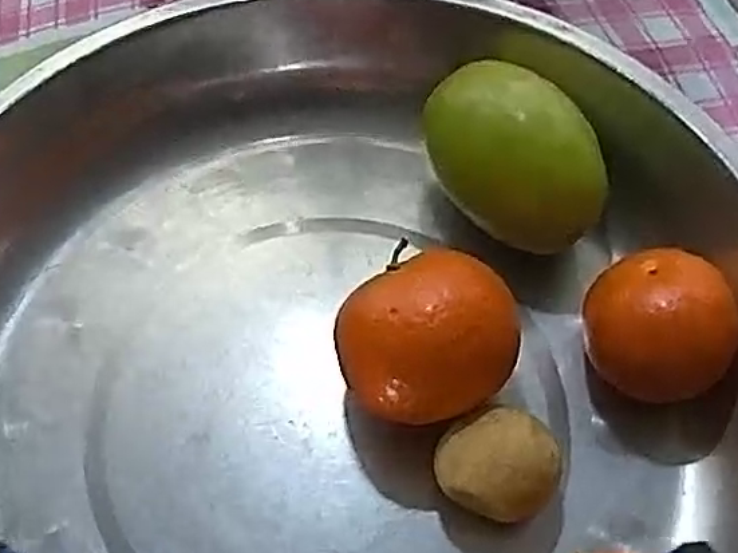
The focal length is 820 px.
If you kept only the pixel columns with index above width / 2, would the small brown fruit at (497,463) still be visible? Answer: Yes
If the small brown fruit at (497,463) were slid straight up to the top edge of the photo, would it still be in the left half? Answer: No
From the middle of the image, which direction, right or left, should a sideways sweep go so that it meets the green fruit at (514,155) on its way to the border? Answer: Right
